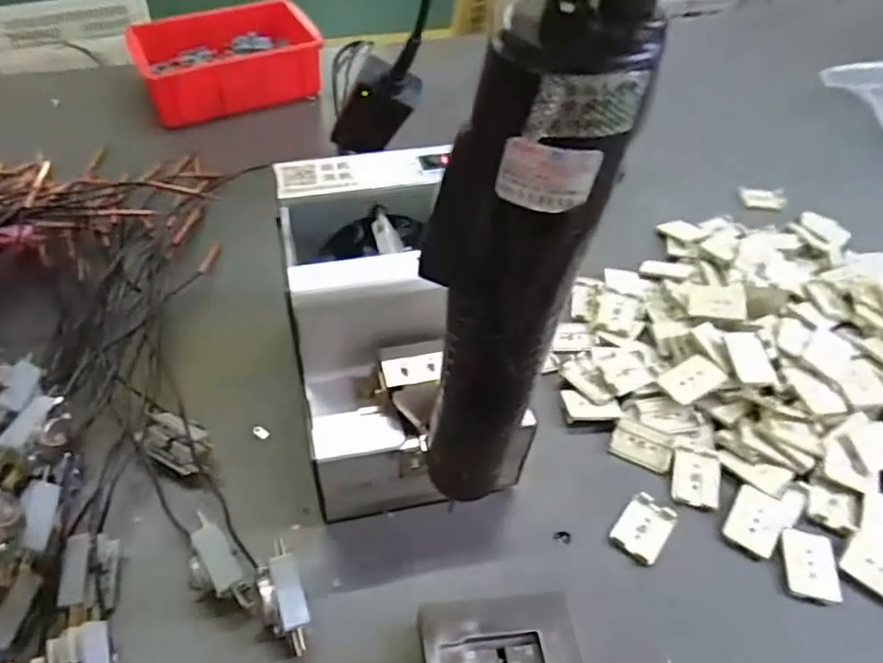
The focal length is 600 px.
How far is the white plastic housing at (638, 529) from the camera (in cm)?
37.0
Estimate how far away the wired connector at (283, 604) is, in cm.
32.2
